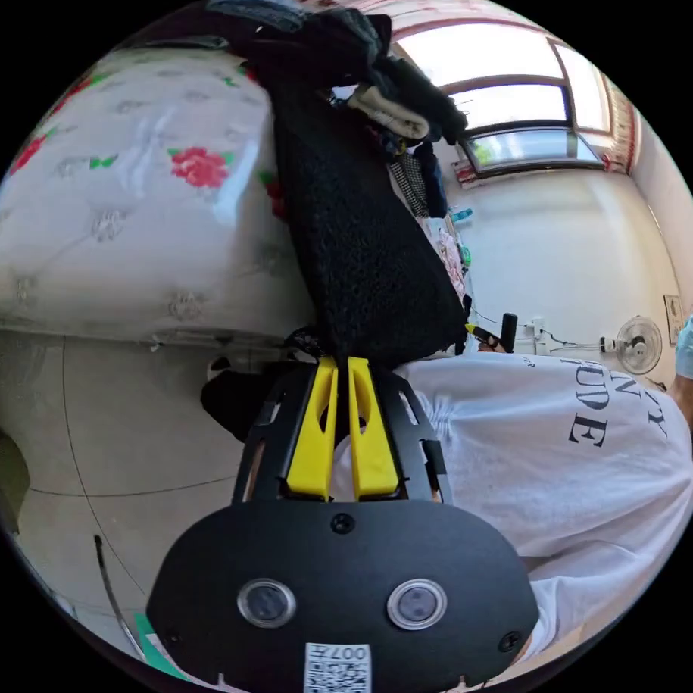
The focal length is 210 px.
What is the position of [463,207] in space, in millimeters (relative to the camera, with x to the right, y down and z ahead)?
(1181, -1431, 1732)

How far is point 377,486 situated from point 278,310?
0.232 metres

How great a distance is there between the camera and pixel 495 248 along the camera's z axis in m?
1.585

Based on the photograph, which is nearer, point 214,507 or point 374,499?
point 374,499

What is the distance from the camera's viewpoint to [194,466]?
65.6 centimetres

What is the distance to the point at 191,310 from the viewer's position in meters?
0.175

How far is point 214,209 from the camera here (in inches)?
7.20

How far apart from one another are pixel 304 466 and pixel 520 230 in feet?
7.792

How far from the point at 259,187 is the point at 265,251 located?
0.103 m

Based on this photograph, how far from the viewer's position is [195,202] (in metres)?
0.165

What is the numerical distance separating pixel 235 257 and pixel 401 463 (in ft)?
0.790

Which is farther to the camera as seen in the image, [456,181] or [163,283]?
[456,181]

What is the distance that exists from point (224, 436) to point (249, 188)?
90.0 centimetres

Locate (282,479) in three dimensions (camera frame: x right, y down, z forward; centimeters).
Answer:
(-2.1, 4.3, 5.9)

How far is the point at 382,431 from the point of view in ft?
0.256

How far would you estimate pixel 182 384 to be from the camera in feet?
2.194

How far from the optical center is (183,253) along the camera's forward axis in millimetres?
160

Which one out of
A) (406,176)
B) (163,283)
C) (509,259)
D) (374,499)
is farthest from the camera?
(509,259)

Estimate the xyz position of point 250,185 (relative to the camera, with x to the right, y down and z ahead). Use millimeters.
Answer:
(-126, -213, 220)

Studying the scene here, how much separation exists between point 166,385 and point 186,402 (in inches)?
4.13

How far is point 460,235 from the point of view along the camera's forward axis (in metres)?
1.805

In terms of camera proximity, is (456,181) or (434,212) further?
(456,181)

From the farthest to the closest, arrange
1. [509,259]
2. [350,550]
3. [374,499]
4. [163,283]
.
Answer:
[509,259]
[163,283]
[374,499]
[350,550]
